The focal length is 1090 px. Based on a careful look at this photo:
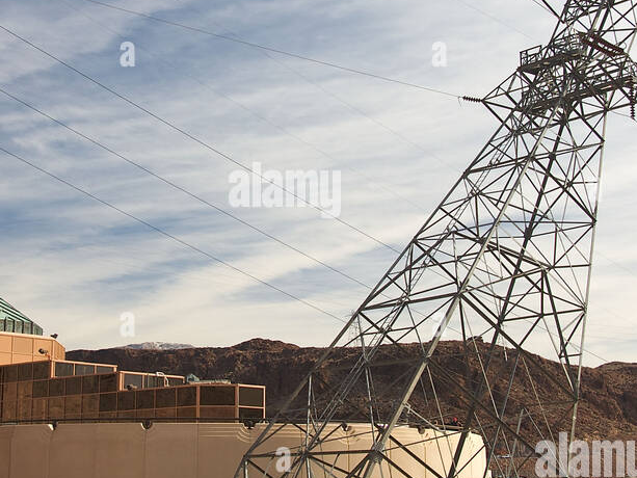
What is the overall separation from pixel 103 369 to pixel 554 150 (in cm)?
2465

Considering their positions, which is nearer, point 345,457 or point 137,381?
point 345,457

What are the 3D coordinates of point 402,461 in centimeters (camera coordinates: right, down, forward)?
(331, 880, 4312)

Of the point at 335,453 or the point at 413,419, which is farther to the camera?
the point at 413,419

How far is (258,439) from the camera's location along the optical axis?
39.9 m

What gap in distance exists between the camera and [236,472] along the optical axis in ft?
125

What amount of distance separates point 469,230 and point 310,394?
335 inches

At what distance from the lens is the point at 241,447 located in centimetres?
4267

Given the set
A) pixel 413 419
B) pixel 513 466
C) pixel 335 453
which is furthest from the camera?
pixel 413 419

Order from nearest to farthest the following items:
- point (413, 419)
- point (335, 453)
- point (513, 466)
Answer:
point (335, 453) < point (513, 466) < point (413, 419)

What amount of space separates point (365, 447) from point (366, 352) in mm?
5489

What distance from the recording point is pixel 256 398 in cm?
4606

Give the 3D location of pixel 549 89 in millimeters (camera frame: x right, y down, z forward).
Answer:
(8824, -5704, 42078)

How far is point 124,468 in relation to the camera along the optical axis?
43.0 m

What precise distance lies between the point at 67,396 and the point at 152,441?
7742 mm

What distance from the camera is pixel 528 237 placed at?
39.4 meters

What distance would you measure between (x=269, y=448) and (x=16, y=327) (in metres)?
20.1

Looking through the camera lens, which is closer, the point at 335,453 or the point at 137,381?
the point at 335,453

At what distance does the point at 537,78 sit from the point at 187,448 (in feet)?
65.2

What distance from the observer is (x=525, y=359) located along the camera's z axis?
4047 cm

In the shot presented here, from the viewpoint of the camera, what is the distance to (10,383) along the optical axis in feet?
168

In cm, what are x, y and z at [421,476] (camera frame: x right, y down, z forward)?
(404, 937, 4311)

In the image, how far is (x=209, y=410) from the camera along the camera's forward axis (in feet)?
146
